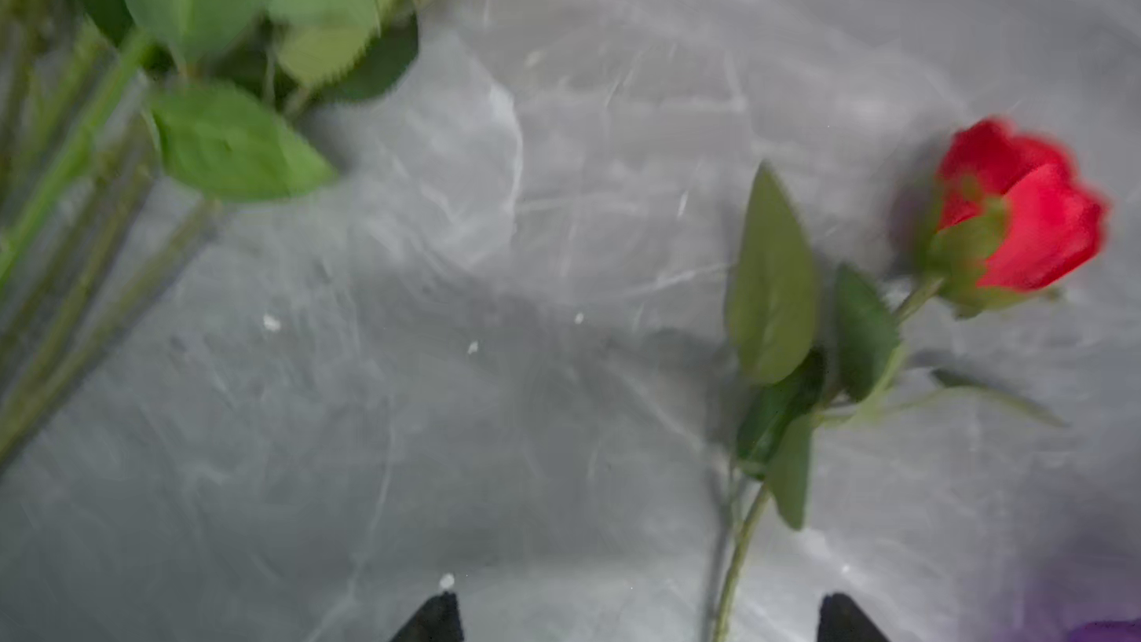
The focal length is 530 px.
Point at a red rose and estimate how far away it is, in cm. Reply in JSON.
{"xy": [1016, 230], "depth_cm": 17.9}
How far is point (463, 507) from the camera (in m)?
0.179
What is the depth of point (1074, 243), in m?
0.183
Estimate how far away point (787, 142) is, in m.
0.225
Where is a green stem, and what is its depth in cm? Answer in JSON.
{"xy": [137, 47], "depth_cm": 16.2}
